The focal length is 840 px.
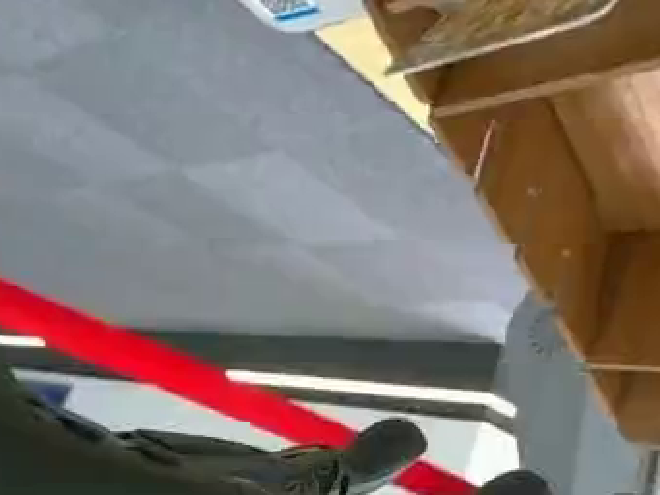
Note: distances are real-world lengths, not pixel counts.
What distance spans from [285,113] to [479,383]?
1.680 m

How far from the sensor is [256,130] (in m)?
2.306

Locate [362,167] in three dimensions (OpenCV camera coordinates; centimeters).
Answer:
(9.6, -21.2, 227.9)

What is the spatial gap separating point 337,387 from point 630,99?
12.116 feet

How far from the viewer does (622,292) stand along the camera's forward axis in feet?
0.899

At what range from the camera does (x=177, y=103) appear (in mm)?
2308

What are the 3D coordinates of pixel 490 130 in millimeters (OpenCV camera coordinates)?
(49, -35, 251)

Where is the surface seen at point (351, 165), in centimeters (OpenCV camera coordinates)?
(6.6, -21.8, 230.4)

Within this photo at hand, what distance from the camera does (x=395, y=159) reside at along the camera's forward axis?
218.1 centimetres

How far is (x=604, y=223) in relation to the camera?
11.33 inches

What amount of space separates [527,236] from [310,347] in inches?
152.54

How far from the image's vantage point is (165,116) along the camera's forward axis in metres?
2.415

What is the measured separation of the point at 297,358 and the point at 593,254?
12.775 feet

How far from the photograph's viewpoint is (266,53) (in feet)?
6.334

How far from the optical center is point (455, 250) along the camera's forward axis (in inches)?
101.57

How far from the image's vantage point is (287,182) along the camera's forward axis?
8.321ft

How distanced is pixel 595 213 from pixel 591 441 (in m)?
1.067
